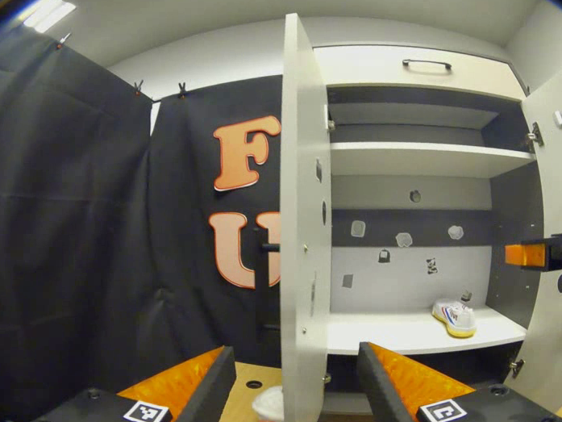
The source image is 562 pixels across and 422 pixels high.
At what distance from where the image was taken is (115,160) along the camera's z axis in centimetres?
83.6

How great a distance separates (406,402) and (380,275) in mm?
620

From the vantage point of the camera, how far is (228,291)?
38.81 inches

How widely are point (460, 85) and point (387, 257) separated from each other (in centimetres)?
53.1

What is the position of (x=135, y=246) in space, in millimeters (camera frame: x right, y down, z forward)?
(-577, 147, 898)

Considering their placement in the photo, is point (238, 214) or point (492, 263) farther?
point (238, 214)

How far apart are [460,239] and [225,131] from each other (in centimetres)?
94.7

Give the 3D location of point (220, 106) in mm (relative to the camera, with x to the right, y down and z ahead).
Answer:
(-263, -517, 1013)

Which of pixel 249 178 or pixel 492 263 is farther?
pixel 249 178

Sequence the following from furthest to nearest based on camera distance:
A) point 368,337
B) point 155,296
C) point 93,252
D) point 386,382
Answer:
point 155,296 → point 93,252 → point 368,337 → point 386,382

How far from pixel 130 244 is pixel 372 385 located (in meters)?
1.002

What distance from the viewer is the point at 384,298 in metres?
0.632

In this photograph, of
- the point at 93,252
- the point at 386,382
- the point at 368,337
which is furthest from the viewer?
the point at 93,252

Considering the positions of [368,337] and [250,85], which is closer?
[368,337]

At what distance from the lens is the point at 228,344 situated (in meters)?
0.990

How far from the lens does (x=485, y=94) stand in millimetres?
386

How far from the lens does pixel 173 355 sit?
0.914 meters

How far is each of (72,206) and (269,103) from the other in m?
0.840

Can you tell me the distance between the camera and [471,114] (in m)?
0.485

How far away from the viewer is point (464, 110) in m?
0.477

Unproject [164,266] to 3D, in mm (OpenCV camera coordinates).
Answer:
(-501, 259, 995)

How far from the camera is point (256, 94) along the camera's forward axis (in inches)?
38.67

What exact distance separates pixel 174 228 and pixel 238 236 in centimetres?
28.4
